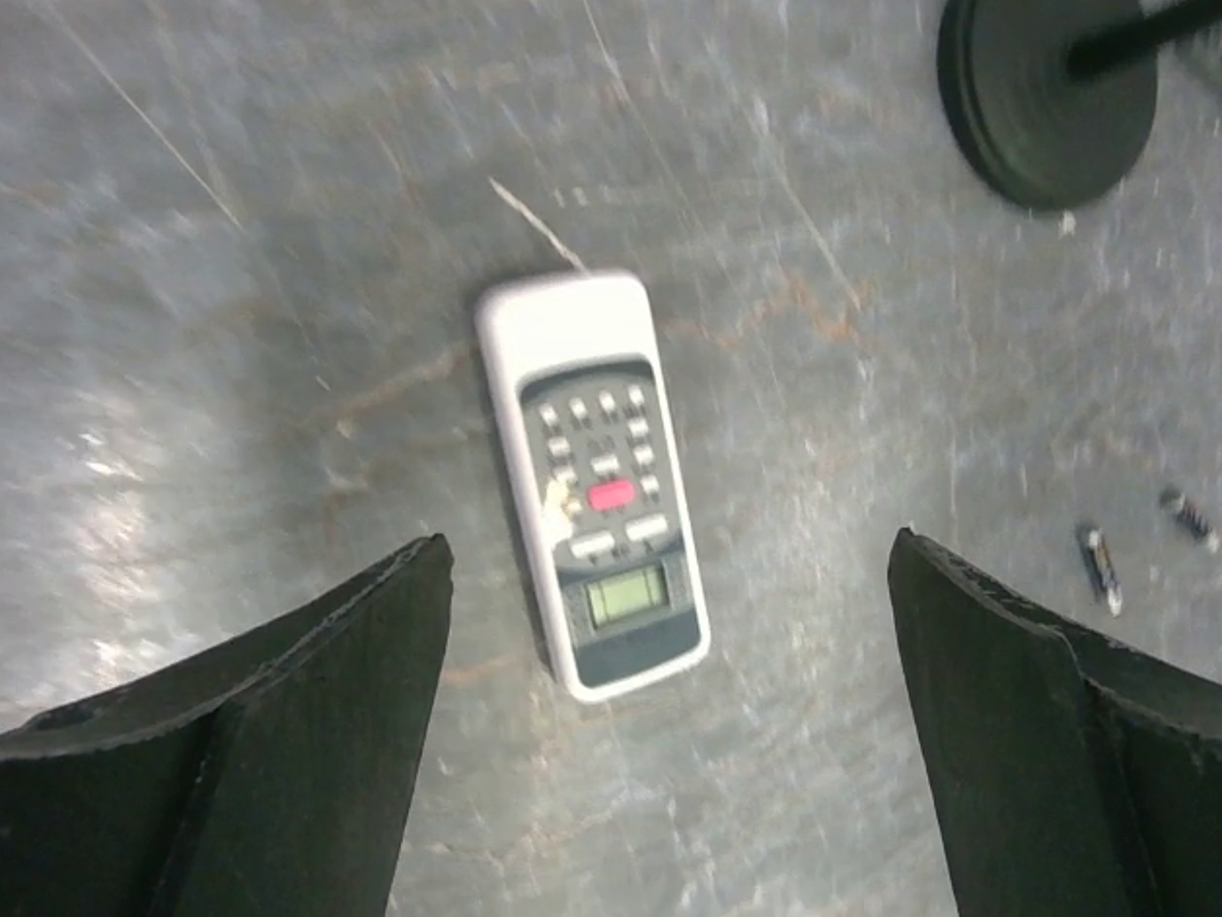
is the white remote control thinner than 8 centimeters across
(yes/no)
Yes
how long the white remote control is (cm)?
13.4
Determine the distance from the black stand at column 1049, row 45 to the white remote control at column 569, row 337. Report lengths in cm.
23.5
